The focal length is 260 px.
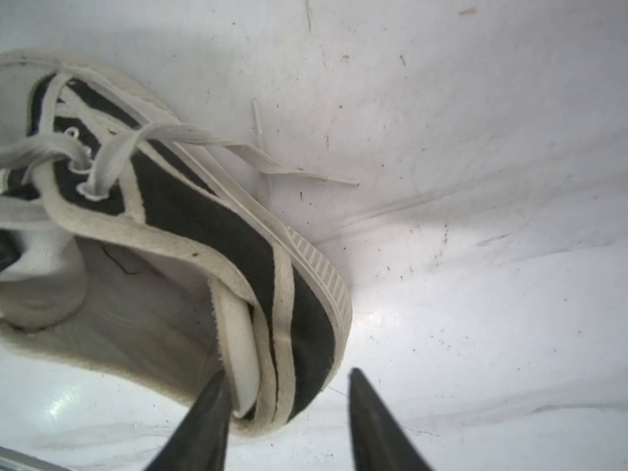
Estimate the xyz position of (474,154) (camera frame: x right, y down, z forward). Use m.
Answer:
(0.081, -0.039, 0.146)

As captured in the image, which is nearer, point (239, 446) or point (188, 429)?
point (188, 429)

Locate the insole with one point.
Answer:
(243,350)

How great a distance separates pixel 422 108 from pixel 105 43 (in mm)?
183

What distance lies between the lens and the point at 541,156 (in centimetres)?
14.4

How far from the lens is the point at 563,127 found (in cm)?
14.1

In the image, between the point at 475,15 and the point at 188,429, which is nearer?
the point at 188,429

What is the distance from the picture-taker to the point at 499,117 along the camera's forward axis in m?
0.141

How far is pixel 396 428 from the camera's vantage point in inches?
2.74

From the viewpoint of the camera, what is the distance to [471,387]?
0.175m

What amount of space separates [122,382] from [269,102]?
229mm

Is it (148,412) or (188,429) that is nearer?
(188,429)

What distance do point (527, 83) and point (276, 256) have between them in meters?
0.142

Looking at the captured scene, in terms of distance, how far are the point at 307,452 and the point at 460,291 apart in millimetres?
155

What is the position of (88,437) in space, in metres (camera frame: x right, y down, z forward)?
(-0.204, 0.170, 0.217)

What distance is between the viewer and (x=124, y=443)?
0.215 metres

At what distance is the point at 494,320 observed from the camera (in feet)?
0.540

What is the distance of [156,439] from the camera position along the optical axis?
0.687 feet
